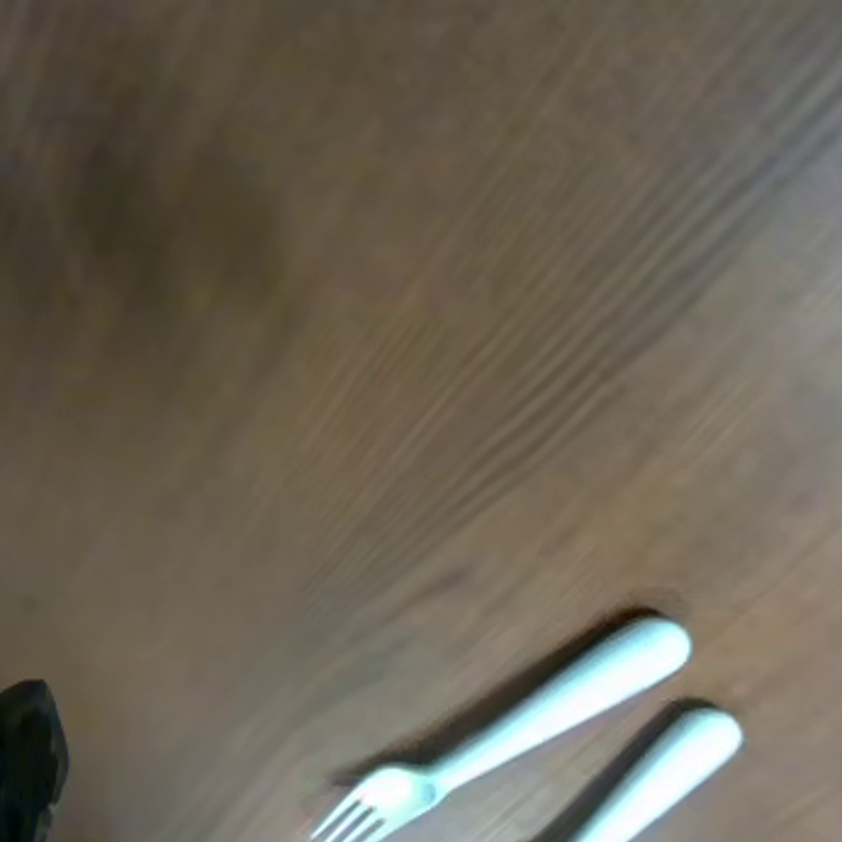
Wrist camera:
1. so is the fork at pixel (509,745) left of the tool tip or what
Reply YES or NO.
NO
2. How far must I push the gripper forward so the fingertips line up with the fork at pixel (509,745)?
12.8 cm
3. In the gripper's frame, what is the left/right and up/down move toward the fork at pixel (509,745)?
right: 2.2 cm, down: 13.6 cm
